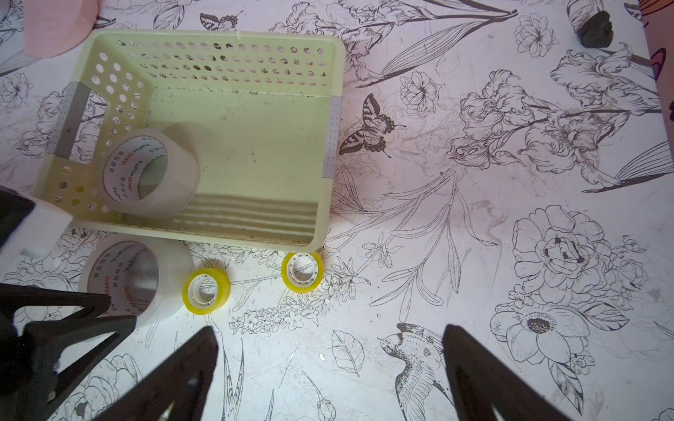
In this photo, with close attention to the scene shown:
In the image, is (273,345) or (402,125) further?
(402,125)

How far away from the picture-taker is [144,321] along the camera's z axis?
24.6 cm

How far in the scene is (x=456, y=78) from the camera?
1.049ft

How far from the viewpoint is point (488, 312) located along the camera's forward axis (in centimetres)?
26.3

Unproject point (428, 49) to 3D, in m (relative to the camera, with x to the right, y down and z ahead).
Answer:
(0.137, -0.205, 0.331)

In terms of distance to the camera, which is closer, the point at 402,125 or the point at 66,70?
the point at 402,125

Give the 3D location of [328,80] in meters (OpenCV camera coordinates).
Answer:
(-0.003, -0.148, 0.297)

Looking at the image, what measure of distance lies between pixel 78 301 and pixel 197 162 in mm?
175

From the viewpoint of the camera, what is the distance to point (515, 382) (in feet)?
0.216

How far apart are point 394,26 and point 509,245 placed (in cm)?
31.4

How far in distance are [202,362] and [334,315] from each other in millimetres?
204

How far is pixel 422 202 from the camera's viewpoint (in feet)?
0.953

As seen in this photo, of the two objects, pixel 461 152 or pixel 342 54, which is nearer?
pixel 342 54

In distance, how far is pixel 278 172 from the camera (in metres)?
0.307

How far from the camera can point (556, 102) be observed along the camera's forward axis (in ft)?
0.999

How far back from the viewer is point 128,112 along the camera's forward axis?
1.000 feet

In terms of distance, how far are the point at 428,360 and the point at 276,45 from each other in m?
0.362
